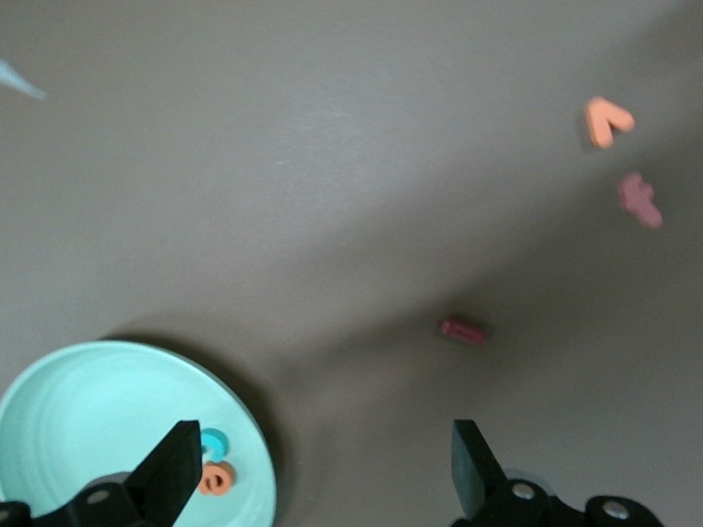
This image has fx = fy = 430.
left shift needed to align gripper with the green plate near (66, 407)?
yes

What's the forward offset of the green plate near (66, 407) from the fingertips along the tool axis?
5.2 in

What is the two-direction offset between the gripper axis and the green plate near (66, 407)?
left 7.7 in, then down 1.9 in

